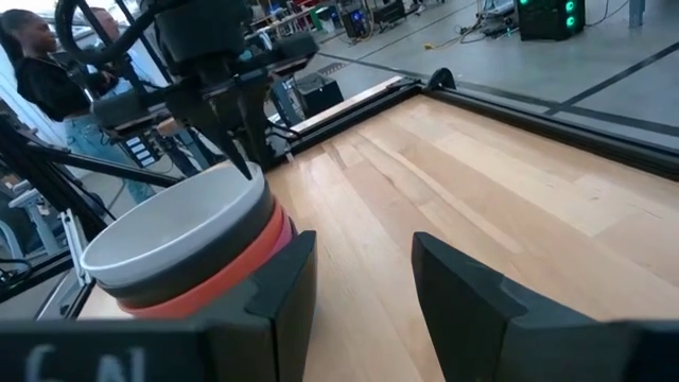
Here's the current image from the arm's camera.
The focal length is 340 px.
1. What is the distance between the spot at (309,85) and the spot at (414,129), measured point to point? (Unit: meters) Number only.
2.392
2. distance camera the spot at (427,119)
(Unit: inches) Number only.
24.7
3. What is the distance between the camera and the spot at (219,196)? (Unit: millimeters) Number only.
333
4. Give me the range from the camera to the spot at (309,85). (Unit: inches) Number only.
112.1
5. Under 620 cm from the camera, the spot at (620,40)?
yes
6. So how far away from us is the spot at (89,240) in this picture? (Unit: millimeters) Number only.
661
